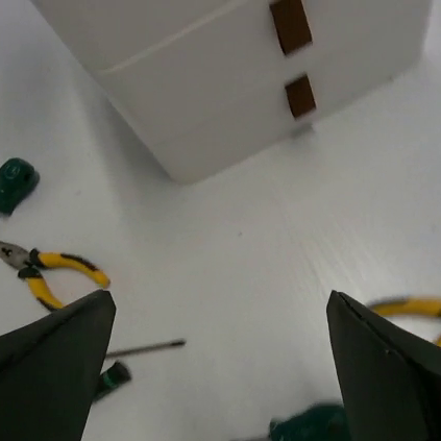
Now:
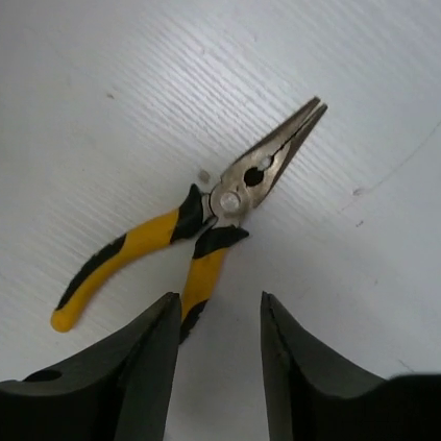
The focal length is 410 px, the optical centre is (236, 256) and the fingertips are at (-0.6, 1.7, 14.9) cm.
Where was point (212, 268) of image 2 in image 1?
out of view
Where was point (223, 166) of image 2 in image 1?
out of view
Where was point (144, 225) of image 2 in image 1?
[423, 298]
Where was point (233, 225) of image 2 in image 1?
out of view
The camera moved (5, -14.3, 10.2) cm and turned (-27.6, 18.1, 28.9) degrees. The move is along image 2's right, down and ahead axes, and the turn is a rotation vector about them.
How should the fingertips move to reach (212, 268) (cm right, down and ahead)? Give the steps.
Same point in image 1: out of view, so can't triangulate
Estimated depth: about 19.4 cm
Right of the camera = (x - centre x) * depth / focal length = (212 - 236) * 19.4 / 410 = -1.1 cm
Down from the camera = (y - centre y) * depth / focal length = (268 - 256) * 19.4 / 410 = 0.6 cm
From the fingertips = (right, down, depth) - fingertips = (-1.1, 0.6, 19.4) - (-0.6, 1.7, 14.9) = (-0.5, -1.1, 4.5) cm
Is that point where the fingertips would close? no
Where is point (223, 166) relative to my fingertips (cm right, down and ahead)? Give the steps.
Same point in image 1: out of view, so can't triangulate
Estimated depth: about 19.1 cm
Right of the camera = (x - centre x) * depth / focal length = (223 - 236) * 19.1 / 410 = -0.6 cm
Down from the camera = (y - centre y) * depth / focal length = (166 - 256) * 19.1 / 410 = -4.2 cm
From the fingertips = (right, down, depth) - fingertips = (-0.6, -4.2, 19.1) - (-0.6, 1.7, 14.9) = (0.0, -5.9, 4.2) cm
Is that point where the fingertips would close? no
